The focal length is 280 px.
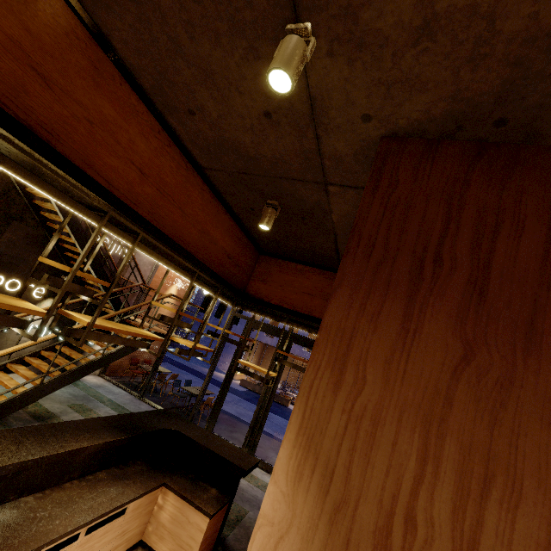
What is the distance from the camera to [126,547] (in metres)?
3.39

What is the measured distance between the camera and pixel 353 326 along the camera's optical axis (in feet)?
5.07

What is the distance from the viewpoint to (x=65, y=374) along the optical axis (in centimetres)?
561

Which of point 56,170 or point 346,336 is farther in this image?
point 56,170

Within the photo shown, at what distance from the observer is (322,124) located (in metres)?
2.04

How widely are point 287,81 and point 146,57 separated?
52.3 inches

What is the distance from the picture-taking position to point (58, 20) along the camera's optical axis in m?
1.79

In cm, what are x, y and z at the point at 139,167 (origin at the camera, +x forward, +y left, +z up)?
(258, 127, 101)

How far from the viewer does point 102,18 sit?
1873 mm

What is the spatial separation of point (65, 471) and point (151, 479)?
43.6 inches

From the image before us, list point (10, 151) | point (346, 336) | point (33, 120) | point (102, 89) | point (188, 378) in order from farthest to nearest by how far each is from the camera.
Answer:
point (188, 378), point (102, 89), point (10, 151), point (33, 120), point (346, 336)

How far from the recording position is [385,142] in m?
1.92

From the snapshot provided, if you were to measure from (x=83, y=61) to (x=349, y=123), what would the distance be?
1.96m

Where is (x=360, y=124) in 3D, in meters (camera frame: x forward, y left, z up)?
(1.92, -0.59, 1.05)

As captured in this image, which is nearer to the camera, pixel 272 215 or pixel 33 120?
pixel 33 120

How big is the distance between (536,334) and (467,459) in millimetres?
664

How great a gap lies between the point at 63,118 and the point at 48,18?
0.56 meters

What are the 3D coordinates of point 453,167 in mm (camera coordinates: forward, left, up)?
(1715, -1107, 673)

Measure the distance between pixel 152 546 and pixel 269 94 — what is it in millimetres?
5307

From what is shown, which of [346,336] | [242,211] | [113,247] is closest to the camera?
[346,336]

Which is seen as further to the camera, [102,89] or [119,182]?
[119,182]

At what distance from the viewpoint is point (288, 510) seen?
1328 mm

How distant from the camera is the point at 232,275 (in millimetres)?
4574
